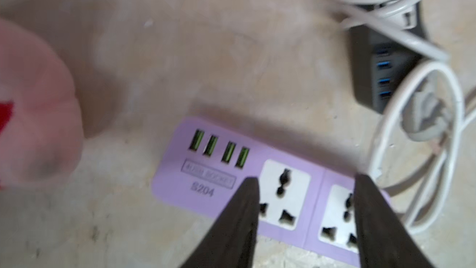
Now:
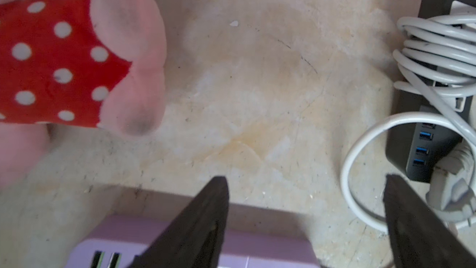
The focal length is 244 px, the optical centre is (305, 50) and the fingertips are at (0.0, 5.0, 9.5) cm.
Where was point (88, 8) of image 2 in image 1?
out of view
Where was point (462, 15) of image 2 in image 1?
out of view
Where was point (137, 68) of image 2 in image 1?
[23, 107]
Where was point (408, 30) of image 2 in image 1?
out of view
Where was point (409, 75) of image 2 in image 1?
[349, 9]
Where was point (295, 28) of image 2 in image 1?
[219, 5]
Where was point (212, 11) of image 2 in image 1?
[118, 17]
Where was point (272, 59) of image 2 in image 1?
[203, 45]
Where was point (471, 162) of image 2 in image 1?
[434, 74]
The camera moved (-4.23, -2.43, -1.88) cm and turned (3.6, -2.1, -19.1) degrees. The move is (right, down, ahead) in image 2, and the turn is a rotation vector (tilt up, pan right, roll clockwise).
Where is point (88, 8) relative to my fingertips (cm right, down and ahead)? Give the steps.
In image 1: out of view, so can't triangulate
Depth by eye ≈ 13.4 cm
Right of the camera = (x - centre x) × depth / focal length = (88 - 305) × 13.4 / 244 = -11.9 cm
Down from the camera = (y - centre y) × depth / focal length = (8 - 50) × 13.4 / 244 = -2.3 cm
Offset = (right, down, depth) - fingertips = (-11.9, -2.3, 13.4) - (0.0, 5.0, 9.5) = (-11.9, -7.3, 3.9) cm
Between the fingers? no
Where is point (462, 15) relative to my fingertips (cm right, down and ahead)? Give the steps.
In image 1: out of view, so can't triangulate
Depth by eye ≈ 19.5 cm
Right of the camera ≈ 12.6 cm
Down from the camera ≈ -2.6 cm
Offset = (right, down, depth) - fingertips = (12.6, -2.6, 19.5) - (0.0, 5.0, 9.5) = (12.6, -7.6, 10.0) cm
Between the fingers? no
